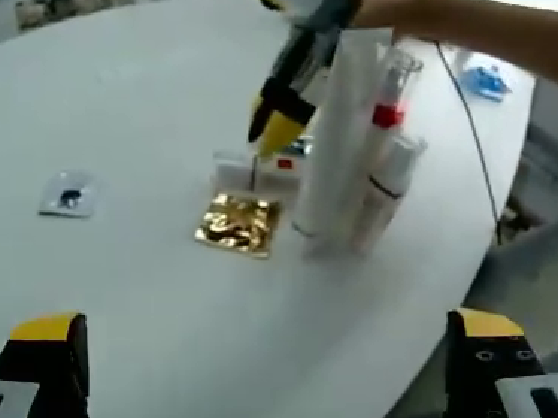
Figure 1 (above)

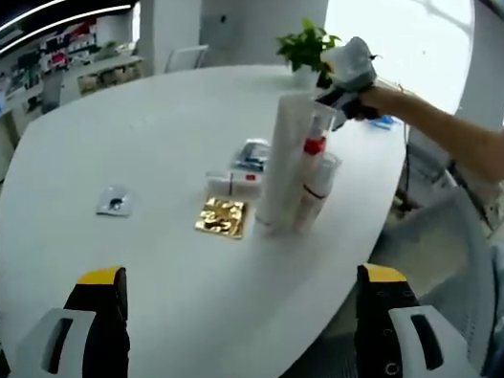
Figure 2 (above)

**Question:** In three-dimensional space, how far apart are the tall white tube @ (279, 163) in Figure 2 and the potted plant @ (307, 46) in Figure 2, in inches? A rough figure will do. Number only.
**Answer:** 37

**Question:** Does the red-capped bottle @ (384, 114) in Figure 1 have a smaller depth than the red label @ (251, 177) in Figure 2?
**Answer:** Yep

